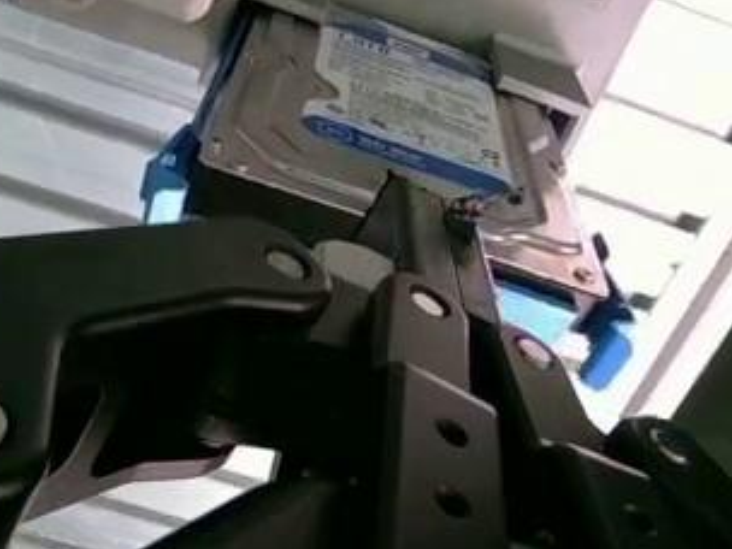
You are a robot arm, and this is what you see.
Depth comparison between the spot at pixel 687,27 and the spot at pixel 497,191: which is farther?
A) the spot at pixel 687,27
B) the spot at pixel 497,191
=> A
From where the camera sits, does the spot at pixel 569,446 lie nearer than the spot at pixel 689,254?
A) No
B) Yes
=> B
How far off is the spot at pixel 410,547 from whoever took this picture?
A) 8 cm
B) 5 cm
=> A
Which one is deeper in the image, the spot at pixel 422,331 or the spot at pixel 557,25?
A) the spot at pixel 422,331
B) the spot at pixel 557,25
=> B
